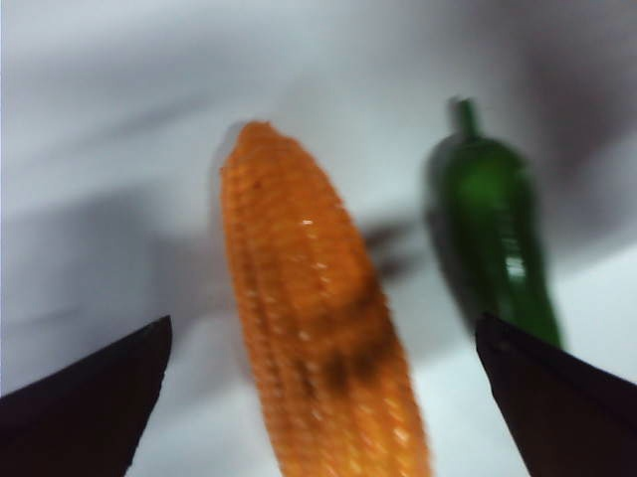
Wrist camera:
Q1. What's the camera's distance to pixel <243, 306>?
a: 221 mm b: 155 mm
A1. b

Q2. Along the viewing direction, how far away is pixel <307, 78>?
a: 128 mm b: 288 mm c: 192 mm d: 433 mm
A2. c

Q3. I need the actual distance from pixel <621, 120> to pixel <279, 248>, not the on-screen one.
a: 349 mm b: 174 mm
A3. b

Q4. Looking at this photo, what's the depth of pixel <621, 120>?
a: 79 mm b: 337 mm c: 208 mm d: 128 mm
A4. c

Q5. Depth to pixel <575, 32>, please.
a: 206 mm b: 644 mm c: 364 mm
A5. a

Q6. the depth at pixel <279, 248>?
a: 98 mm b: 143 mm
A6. b

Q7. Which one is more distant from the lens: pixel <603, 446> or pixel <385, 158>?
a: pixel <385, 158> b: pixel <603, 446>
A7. a

